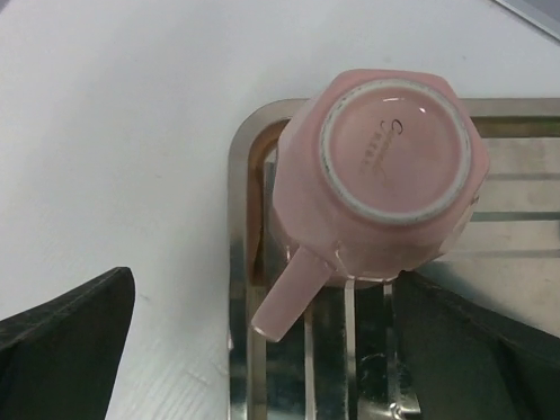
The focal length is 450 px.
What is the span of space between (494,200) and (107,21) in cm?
25.2

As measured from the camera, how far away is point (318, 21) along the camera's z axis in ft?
0.898

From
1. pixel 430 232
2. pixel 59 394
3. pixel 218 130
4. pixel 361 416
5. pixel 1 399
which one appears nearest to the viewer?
pixel 1 399

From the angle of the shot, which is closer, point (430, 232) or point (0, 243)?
point (430, 232)

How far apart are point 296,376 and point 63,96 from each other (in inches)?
8.21

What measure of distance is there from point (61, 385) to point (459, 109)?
137 mm

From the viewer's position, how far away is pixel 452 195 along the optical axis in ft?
0.454

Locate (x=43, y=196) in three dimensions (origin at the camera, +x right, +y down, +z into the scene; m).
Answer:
(-0.134, -0.008, 0.248)

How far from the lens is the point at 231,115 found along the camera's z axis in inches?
10.23

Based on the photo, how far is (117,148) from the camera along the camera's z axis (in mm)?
254

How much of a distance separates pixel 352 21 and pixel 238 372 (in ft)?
0.706

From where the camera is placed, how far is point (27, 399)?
82 mm

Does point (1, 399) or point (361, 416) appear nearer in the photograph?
point (1, 399)

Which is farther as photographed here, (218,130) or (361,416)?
(218,130)

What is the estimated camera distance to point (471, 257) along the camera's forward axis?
0.248m

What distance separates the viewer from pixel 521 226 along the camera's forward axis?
0.828 ft

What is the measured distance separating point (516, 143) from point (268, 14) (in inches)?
6.55

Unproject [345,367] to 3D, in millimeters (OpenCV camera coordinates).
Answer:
(35, 84, 235)

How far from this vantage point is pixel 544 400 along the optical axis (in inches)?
2.72

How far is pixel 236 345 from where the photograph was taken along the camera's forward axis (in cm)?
23.0

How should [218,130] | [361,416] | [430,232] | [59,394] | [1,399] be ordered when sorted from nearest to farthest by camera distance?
[1,399]
[59,394]
[430,232]
[361,416]
[218,130]

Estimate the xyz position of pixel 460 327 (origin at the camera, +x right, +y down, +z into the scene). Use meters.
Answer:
(0.040, 0.026, 0.099)

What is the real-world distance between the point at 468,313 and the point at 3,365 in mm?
96
